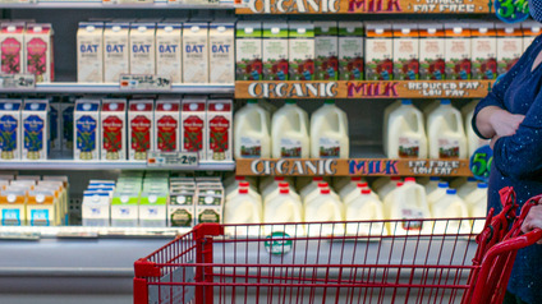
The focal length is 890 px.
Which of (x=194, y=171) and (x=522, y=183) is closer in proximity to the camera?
(x=522, y=183)

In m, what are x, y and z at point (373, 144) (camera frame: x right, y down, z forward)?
(0.51, -0.03, 4.37)

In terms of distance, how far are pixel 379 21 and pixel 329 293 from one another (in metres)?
1.30

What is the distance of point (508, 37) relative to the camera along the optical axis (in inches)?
152

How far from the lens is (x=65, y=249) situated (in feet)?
12.2

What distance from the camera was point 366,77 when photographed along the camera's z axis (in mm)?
3897

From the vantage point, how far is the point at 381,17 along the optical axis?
4.28m

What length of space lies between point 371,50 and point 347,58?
117 millimetres

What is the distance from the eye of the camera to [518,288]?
2.13 m

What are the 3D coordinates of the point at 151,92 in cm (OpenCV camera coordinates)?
(-57, -28, 424)

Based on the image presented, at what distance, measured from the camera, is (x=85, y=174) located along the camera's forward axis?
14.9 feet

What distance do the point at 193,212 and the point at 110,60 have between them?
773 mm

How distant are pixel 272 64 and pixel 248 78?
0.41ft

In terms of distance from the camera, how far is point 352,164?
3850 millimetres

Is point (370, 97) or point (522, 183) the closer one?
point (522, 183)

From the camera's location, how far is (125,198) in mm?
3922

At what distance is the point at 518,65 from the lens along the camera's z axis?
2.35m

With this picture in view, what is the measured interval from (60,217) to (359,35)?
158 centimetres

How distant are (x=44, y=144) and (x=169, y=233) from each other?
74 centimetres

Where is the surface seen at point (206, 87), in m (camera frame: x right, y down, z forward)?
(-0.28, -0.29, 3.94)

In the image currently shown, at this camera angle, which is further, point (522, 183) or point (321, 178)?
point (321, 178)
